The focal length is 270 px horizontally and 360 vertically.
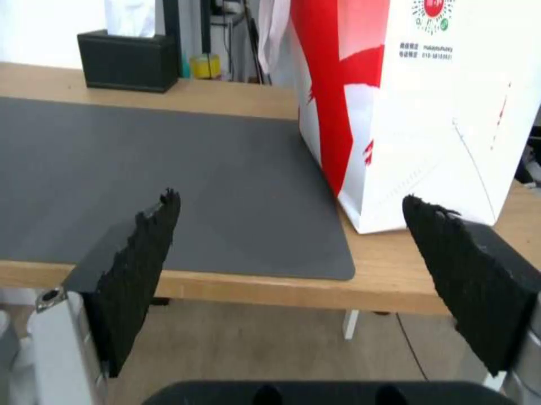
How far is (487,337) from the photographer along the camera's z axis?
8.3cm

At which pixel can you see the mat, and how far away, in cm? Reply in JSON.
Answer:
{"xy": [169, 169], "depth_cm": 42.4}

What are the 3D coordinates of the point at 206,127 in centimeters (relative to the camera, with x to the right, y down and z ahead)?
(-13.0, -11.5, 55.3)

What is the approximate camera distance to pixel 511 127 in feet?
0.981

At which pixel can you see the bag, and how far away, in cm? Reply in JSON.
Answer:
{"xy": [429, 129], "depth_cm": 29.0}

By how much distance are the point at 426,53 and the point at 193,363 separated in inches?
46.25

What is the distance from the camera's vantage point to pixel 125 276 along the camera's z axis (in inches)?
3.30

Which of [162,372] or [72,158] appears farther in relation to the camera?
[162,372]

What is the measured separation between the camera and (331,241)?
32.3cm

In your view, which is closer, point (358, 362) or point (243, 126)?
point (243, 126)

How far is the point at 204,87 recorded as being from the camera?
0.779 meters

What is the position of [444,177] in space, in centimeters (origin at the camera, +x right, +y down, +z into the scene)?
(19.8, -2.2, 31.0)

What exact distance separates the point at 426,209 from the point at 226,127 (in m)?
0.491

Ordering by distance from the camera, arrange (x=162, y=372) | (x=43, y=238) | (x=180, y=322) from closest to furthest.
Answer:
(x=43, y=238), (x=162, y=372), (x=180, y=322)

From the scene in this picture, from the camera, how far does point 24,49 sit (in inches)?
32.69

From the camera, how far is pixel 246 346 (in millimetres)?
1233

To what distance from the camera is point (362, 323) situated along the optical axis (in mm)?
1388

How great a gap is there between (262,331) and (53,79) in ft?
3.484

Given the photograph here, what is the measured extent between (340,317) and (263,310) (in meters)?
0.392
